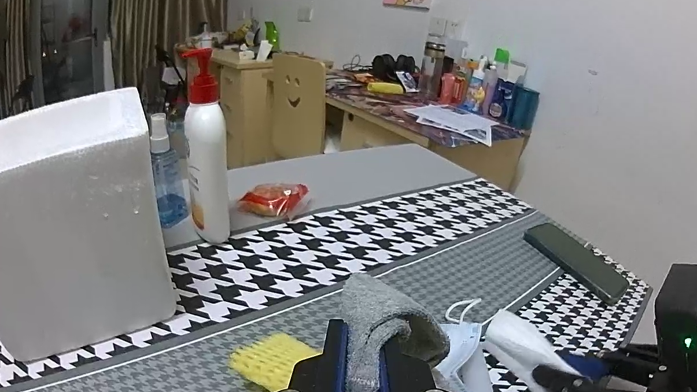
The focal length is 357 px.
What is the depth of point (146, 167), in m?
0.20
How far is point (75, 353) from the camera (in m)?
0.21
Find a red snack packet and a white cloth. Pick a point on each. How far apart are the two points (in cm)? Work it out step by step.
Red snack packet: pixel (274, 198), depth ~ 41.8 cm
White cloth: pixel (516, 339), depth ~ 27.2 cm
Offset in the image plane ~ 27.0 cm
Depth offset = 41.8 - 27.2 = 14.6 cm
Total distance = sqrt(offset in the image plane**2 + depth offset**2) = sqrt(27.0**2 + 14.6**2) = 30.7 cm
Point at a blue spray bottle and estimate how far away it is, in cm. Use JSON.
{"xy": [166, 182], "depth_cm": 35.3}
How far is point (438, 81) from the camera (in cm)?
122.0
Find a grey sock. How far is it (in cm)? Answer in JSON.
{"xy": [385, 314], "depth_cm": 11.4}
